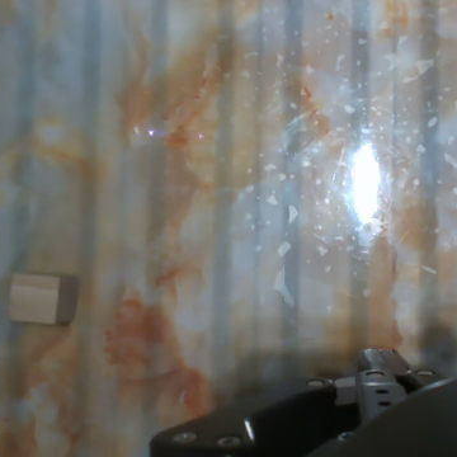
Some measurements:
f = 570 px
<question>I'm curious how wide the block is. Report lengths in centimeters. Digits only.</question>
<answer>3.9</answer>
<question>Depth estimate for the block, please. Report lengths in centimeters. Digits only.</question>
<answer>35.3</answer>
